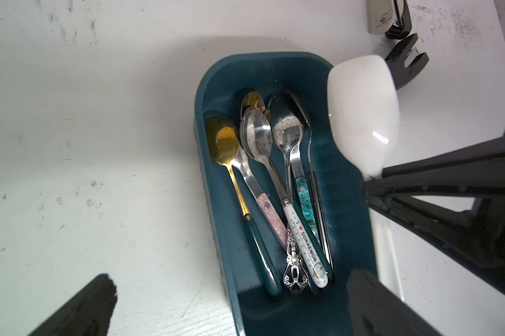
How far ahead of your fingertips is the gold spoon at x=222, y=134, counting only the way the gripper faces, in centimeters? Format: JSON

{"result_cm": 16.3}

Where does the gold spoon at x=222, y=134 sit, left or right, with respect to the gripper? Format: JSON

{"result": "left"}

